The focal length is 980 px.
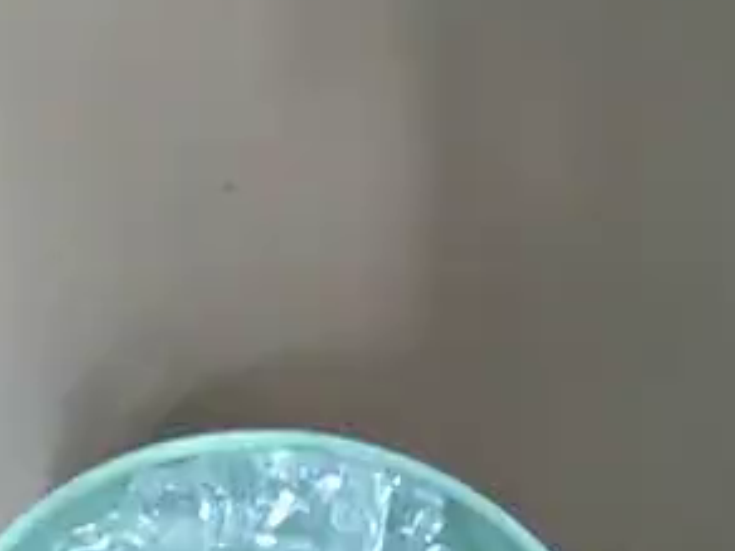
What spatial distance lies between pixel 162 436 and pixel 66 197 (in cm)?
5.8

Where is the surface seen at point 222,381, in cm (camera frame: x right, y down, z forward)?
(-3.3, 2.4, 22.1)

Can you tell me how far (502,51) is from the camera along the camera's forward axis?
0.221m

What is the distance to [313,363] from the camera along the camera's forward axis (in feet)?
0.727

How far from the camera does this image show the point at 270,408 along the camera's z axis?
221 mm

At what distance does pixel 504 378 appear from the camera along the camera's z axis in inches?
8.76

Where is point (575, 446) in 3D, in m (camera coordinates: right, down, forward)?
(0.047, 0.039, 0.223)

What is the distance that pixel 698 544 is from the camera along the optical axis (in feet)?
0.736

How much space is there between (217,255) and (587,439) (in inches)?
3.70

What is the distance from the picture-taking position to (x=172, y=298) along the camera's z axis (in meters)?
0.221

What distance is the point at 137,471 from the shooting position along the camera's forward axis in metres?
0.186

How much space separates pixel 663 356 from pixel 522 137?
0.059 metres

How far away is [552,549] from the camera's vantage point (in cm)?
22.4

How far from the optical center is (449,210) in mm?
221

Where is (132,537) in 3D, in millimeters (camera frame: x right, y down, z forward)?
(-46, 51, 185)

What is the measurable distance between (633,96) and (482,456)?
8.7 centimetres

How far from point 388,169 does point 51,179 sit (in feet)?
0.249
